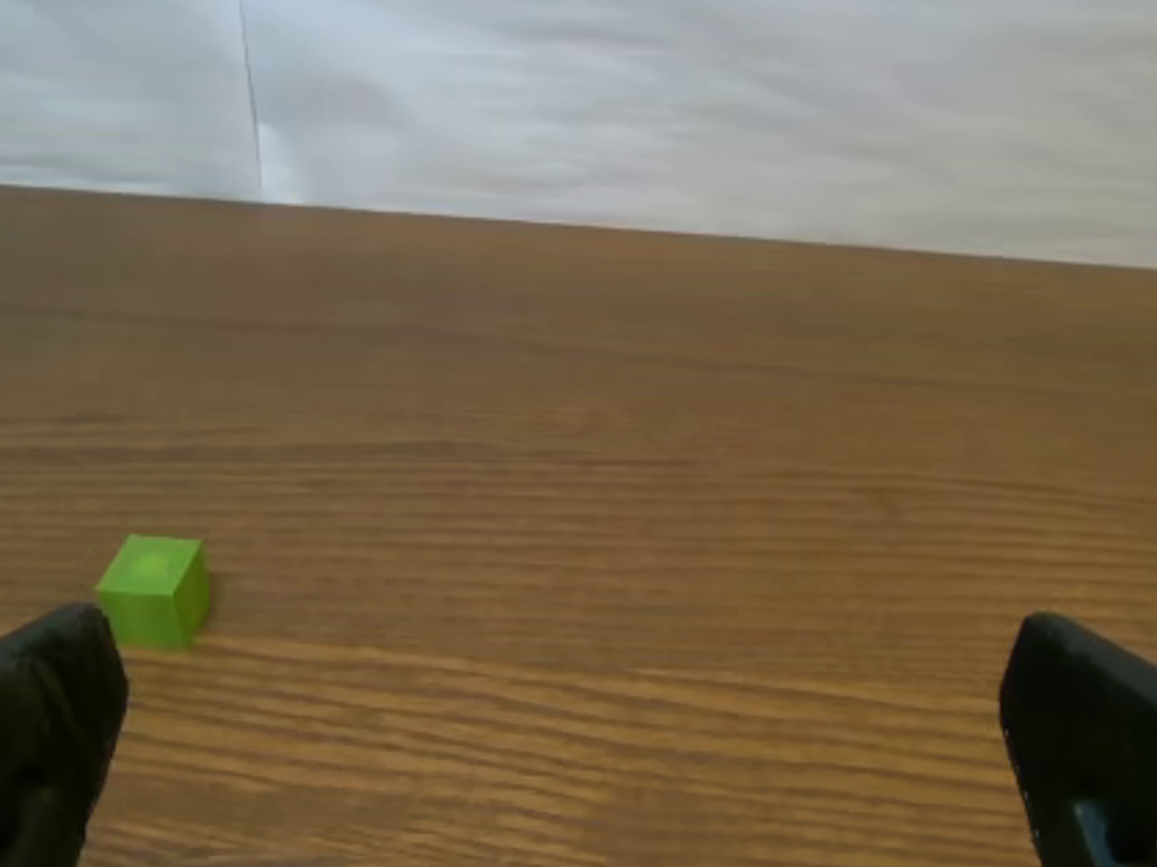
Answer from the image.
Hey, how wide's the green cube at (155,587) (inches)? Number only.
1.4
